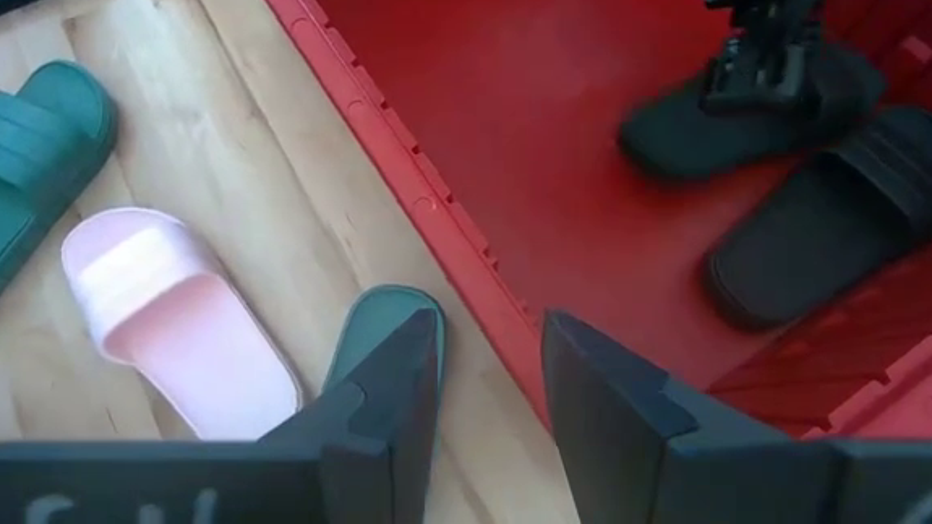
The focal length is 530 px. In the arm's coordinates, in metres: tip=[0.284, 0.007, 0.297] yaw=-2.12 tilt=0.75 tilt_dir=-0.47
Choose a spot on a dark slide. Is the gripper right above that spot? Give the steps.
Dark slide: at (859, 206)
Where the gripper would land: (494, 415)
Gap right in the picture ≈ 0.277 m
Gap up in the picture ≈ 0.143 m
Picture right, in the arm's axes = (cos(yaw), sin(yaw)) = (cos(-2.12), sin(-2.12)) = (-0.522, -0.853)
Picture up, in the arm's axes = (-sin(yaw), cos(yaw)) = (0.853, -0.522)
Move = gap right × picture right + gap up × picture up = 0.277 × (-0.522, -0.853) + 0.143 × (0.853, -0.522) = (-0.023, -0.311) m
New position = tip + move = (0.284, 0.007) + (-0.023, -0.311) = (0.261, -0.304) m
Length of the move = √((-0.023)² + (-0.311)²) = 0.312 m
Lined up (within 0.02 m)? 0.312 ≥ 0.02, so no
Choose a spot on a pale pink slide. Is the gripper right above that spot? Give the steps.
Pale pink slide: at (175, 326)
Where the gripper would land: (494, 415)
Gap right in the picture ≈ -0.240 m
Gap up in the picture ≈ 0.062 m
Picture right, in the arm's axes = (cos(yaw), sin(yaw)) = (cos(-2.12), sin(-2.12)) = (-0.522, -0.853)
Picture up, in the arm's axes = (-sin(yaw), cos(yaw)) = (0.853, -0.522)
Move = gap right × picture right + gap up × picture up = -0.240 × (-0.522, -0.853) + 0.062 × (0.853, -0.522) = (0.178, 0.172) m
New position = tip + move = (0.284, 0.007) + (0.178, 0.172) = (0.462, 0.179) m
Length of the move = √(0.178² + 0.172²) = 0.248 m
Lined up (within 0.02 m)? 0.248 ≥ 0.02, so no
